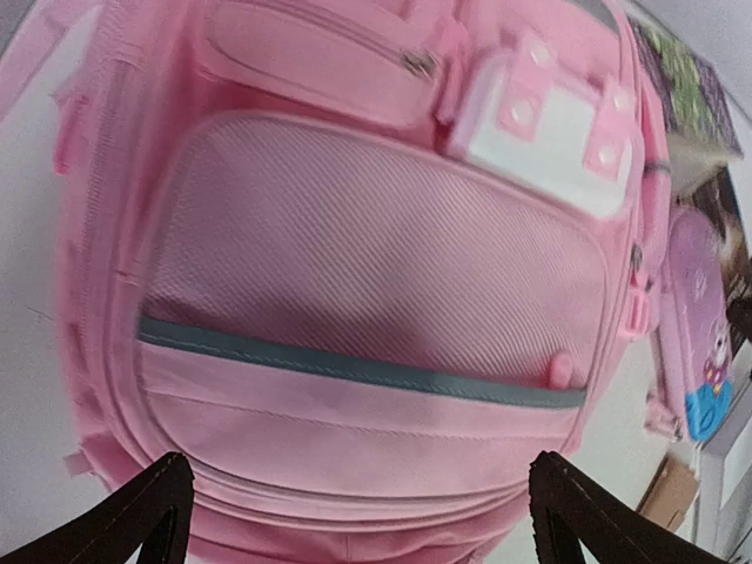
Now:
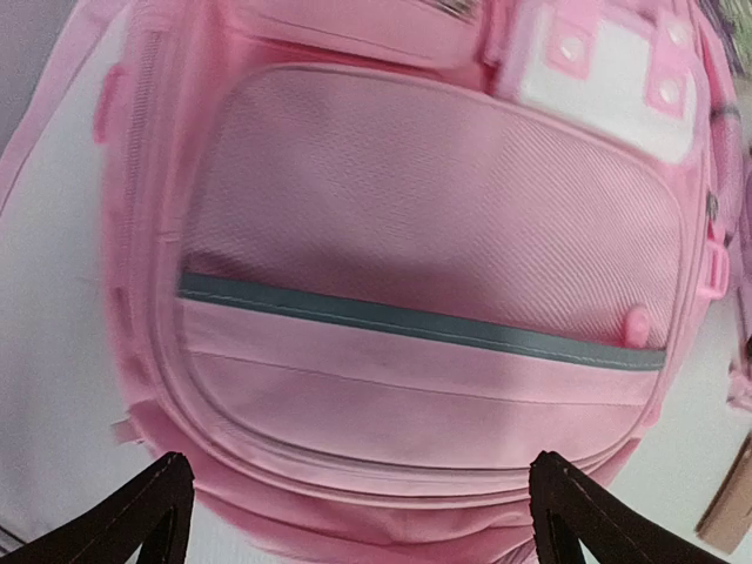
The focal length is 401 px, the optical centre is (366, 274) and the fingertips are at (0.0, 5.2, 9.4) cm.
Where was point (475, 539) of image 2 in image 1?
[414, 558]
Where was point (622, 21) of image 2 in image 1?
[571, 87]
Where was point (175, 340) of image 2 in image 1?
[135, 380]
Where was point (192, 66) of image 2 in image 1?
[157, 102]
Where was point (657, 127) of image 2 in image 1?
[592, 188]
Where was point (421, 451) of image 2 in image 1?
[361, 483]
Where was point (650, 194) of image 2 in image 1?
[579, 250]
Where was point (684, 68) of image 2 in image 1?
[623, 133]
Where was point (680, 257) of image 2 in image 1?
[604, 306]
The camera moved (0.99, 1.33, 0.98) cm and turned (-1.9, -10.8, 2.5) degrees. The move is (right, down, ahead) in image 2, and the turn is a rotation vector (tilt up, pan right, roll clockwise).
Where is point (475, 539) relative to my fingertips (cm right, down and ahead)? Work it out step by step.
Match in image 1: (414, 558)
Lens distortion: too large to triangulate
Depth by eye ≈ 16.3 cm
Right of the camera ≈ 5.4 cm
Down from the camera ≈ 13.1 cm
From the fingertips = (right, down, depth) - fingertips = (5.4, 13.1, 16.3) - (0.0, 5.2, 9.4) = (5.4, 7.9, 6.9) cm
Between the fingers? no
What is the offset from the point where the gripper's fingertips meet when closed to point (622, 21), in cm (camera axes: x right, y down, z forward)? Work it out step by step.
Match in image 1: (571, 87)
Lens distortion: too large to triangulate
Depth by eye ≈ 13.8 cm
Right of the camera ≈ 12.3 cm
Down from the camera ≈ -12.1 cm
From the fingertips = (right, down, depth) - fingertips = (12.3, -12.1, 13.8) - (0.0, 5.2, 9.4) = (12.3, -17.3, 4.4) cm
Between the fingers? no
